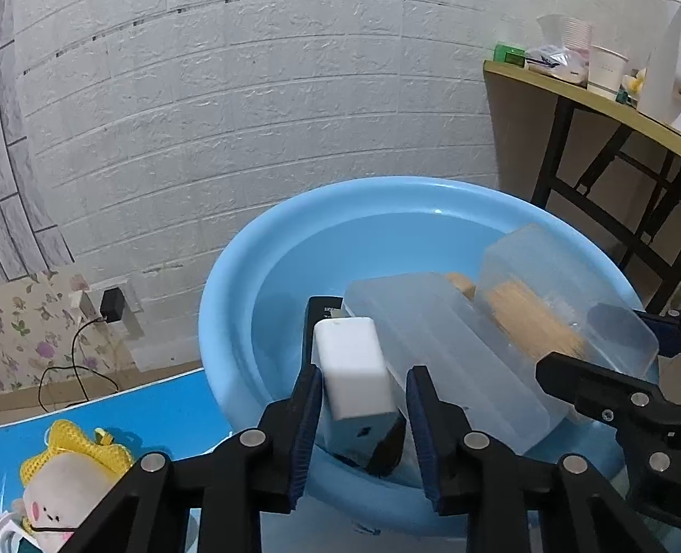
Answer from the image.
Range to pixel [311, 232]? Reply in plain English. The depth of pixel [311, 232] is 24.3 centimetres.
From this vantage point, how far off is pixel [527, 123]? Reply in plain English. The camera is separated from pixel [527, 123] by 66.9 centimetres.
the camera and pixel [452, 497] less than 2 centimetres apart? no
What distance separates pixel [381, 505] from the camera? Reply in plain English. Seen from the camera, pixel [381, 505] lies at a depth of 8.3 centimetres.
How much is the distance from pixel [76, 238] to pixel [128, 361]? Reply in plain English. From pixel [76, 238] to pixel [128, 361] it is 37.8 centimetres.
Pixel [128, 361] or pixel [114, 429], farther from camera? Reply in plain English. Of pixel [128, 361] and pixel [114, 429], the more distant from the viewpoint is pixel [128, 361].
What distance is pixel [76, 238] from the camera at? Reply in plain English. Pixel [76, 238] appears at a camera distance of 51.6 centimetres.
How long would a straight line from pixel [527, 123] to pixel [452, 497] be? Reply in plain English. The distance from pixel [527, 123] to pixel [452, 497] is 85.7 centimetres.
